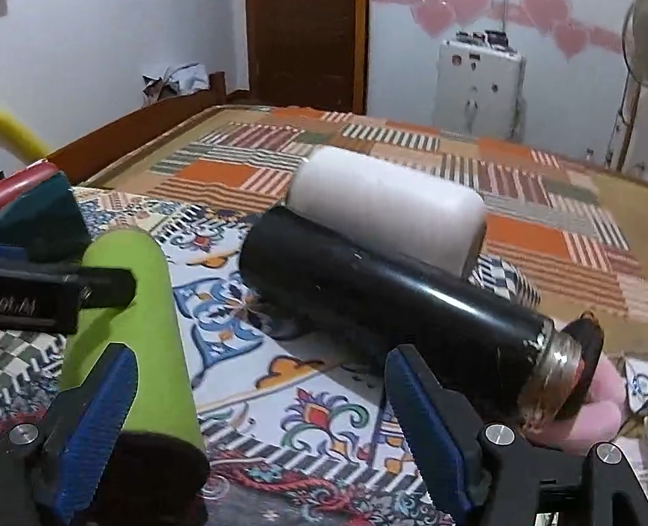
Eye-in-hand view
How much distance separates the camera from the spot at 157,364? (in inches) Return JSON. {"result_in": 5.9}
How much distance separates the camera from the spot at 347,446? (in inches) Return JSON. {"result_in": 7.8}
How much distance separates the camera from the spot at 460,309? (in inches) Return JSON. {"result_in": 7.8}
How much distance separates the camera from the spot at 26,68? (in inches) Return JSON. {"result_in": 43.1}
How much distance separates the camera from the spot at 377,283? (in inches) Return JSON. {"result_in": 8.6}
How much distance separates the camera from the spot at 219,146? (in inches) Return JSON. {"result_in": 42.0}
